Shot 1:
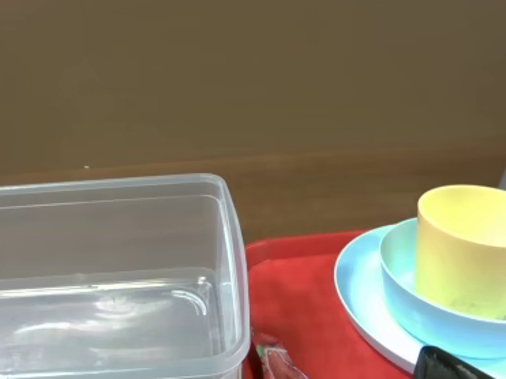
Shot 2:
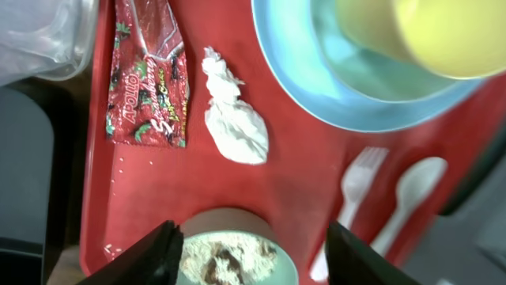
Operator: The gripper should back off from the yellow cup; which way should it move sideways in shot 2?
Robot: Left
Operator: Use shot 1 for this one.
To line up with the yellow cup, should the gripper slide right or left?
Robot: Right
